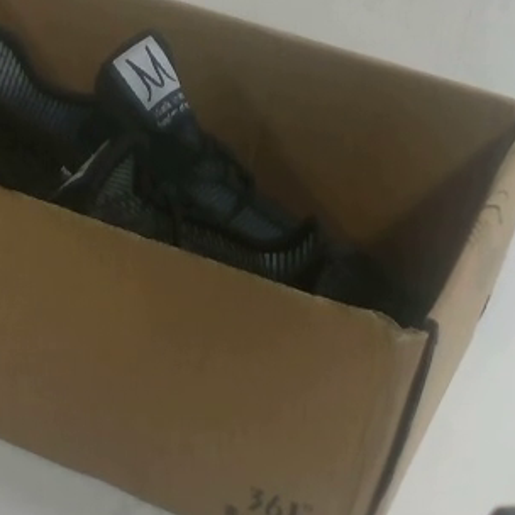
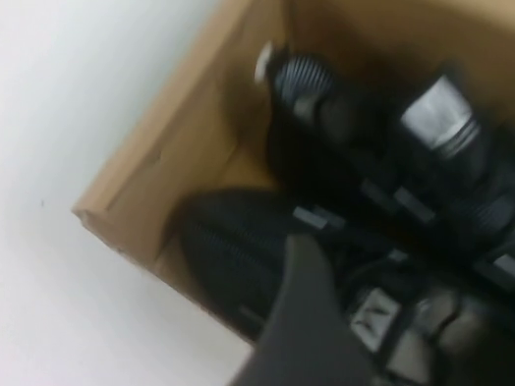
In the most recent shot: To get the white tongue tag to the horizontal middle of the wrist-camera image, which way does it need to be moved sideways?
left

